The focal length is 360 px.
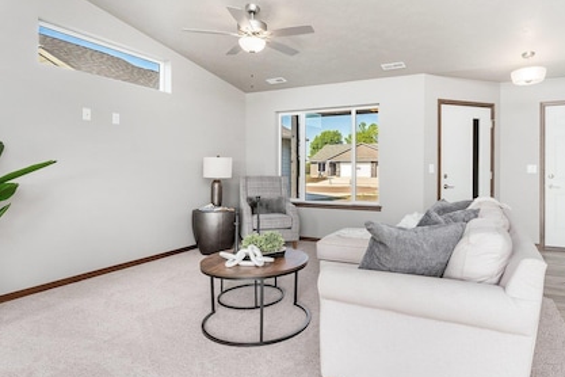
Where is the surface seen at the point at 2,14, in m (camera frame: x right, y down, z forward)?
(-2.51, -1.59, 3.53)

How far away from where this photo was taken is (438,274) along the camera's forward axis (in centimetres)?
171

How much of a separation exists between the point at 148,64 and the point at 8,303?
304cm

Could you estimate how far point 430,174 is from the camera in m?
4.93

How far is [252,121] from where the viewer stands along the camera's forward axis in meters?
6.41

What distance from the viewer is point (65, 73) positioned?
4011 millimetres

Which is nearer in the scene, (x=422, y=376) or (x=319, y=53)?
(x=422, y=376)

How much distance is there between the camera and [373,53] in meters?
4.44

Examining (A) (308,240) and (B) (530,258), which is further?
(A) (308,240)

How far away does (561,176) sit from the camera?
15.4ft

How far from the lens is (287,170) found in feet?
20.4

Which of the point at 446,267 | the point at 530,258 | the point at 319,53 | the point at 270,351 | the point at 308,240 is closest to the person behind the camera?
the point at 530,258

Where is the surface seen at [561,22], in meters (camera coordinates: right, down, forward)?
(2.78, -1.65, 3.21)

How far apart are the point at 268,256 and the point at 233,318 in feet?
1.82

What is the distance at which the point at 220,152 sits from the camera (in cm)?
594

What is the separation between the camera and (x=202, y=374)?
7.37 feet

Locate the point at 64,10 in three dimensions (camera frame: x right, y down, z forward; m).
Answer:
(-2.23, -1.87, 3.96)

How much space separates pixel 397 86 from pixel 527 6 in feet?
6.86

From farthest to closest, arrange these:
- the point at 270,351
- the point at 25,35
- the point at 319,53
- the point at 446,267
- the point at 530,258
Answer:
the point at 319,53, the point at 25,35, the point at 270,351, the point at 446,267, the point at 530,258

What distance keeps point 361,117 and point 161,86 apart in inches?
114

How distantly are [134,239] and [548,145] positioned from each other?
571 centimetres

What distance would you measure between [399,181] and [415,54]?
5.78ft

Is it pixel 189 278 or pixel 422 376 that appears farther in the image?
pixel 189 278
